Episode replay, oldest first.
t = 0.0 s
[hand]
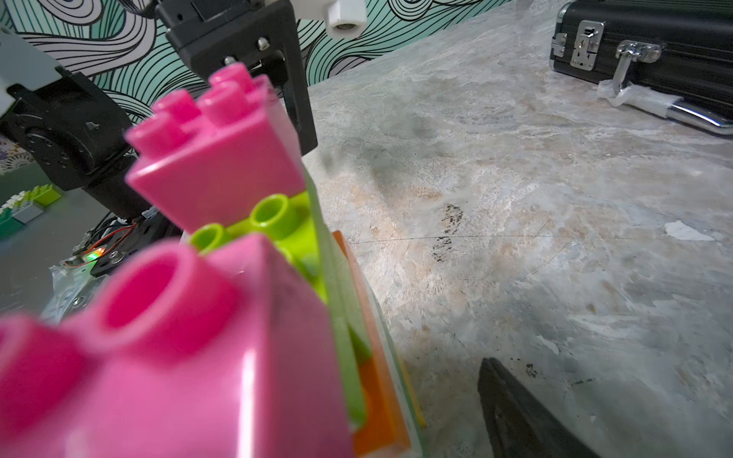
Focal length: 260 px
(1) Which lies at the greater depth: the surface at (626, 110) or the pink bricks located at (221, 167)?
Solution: surface at (626, 110)
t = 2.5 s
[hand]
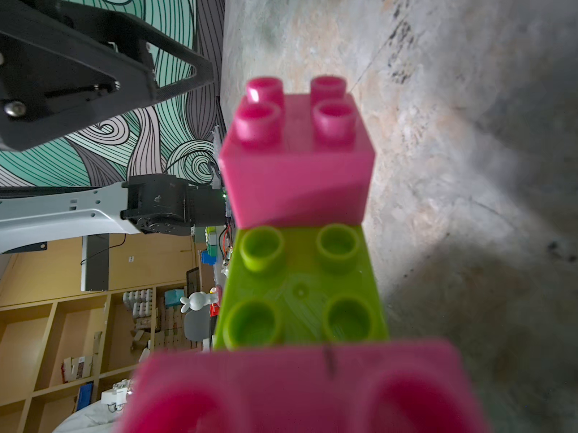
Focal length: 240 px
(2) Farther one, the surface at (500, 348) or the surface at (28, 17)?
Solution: surface at (28, 17)
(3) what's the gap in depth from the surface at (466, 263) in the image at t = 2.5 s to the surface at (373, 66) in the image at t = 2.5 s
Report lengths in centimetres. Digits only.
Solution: 3.4
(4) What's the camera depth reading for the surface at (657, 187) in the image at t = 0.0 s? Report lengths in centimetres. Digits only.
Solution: 18.6
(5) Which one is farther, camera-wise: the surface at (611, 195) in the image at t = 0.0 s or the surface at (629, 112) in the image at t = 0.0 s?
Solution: surface at (629, 112) in the image at t = 0.0 s
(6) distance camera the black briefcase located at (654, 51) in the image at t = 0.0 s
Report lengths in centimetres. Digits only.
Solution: 21.9
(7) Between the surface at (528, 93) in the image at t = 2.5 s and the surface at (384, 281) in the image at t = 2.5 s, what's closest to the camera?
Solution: surface at (528, 93) in the image at t = 2.5 s
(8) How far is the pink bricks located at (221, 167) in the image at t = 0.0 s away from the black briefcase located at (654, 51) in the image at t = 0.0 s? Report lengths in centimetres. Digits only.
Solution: 34.3
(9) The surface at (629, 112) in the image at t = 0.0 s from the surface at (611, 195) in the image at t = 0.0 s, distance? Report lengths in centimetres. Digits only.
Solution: 11.4
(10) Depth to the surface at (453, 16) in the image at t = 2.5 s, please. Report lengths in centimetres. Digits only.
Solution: 7.7
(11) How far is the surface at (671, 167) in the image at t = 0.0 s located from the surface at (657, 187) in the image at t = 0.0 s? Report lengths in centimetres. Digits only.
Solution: 2.5
